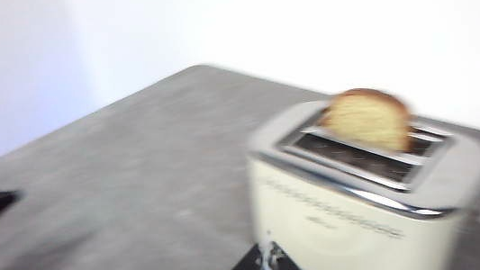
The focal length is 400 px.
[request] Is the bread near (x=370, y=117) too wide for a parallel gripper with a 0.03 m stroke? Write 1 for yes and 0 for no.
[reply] 1
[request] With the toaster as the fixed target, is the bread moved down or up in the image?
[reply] down
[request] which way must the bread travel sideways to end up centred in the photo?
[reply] left
